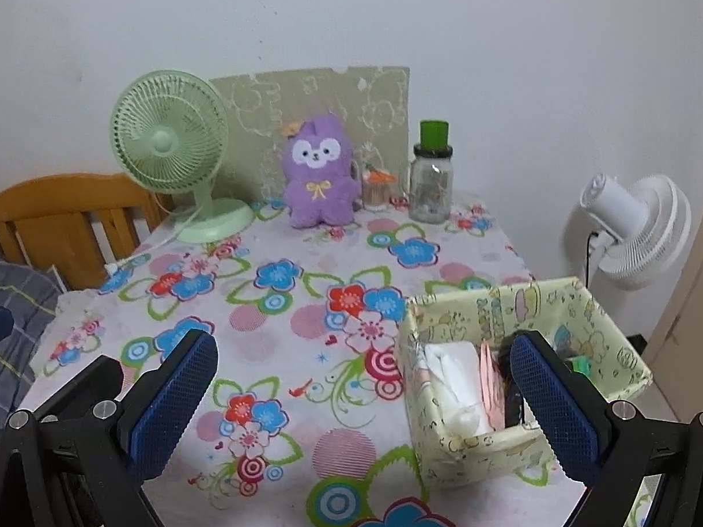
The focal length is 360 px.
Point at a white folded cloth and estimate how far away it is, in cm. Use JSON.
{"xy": [453, 374], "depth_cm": 24.3}
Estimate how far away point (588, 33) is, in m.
0.602
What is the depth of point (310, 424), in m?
0.308
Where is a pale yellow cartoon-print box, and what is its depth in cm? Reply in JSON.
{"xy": [482, 451], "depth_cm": 18.6}
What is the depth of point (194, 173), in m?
0.540
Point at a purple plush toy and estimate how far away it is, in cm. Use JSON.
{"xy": [317, 178], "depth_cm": 64.3}
